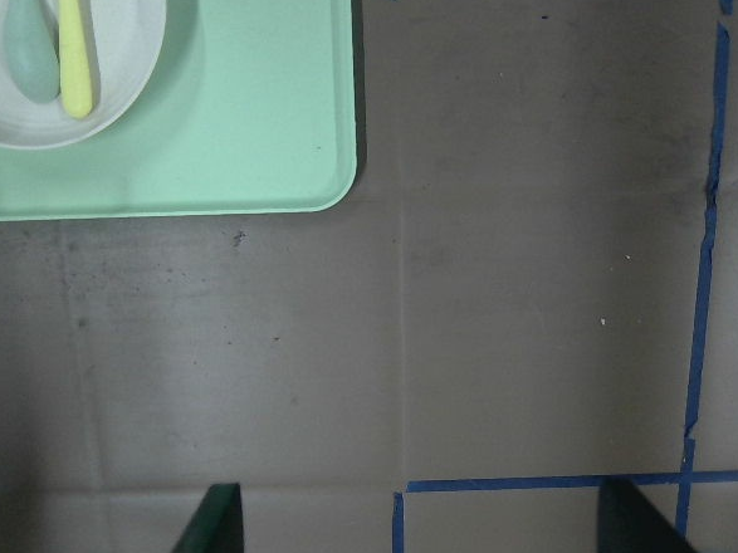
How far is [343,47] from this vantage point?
1.328 feet

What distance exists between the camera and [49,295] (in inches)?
17.20

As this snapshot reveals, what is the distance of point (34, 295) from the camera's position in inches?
17.19

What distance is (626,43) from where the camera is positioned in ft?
1.338

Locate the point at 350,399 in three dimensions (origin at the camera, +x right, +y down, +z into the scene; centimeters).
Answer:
(-1.5, 9.6, 45.5)

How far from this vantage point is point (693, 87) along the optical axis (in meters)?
0.413

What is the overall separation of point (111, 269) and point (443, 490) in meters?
0.311

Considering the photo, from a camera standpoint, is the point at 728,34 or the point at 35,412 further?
the point at 35,412

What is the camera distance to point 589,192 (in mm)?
427

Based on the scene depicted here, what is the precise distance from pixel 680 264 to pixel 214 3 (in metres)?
0.385

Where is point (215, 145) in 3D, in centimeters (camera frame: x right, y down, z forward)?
(-10.9, -9.3, 41.7)

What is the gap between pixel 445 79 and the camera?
1.350ft

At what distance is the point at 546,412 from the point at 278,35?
34.5 cm

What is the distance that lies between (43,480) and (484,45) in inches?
18.67

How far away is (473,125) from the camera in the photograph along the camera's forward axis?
16.43 inches

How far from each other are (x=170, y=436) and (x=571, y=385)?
0.318 m

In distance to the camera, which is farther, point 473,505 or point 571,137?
point 473,505

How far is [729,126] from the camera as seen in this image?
16.48 inches

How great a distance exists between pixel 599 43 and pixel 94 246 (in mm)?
389

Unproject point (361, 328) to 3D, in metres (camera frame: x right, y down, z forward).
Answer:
(-0.006, 0.040, 0.445)

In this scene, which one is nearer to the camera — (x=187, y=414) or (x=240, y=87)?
(x=240, y=87)
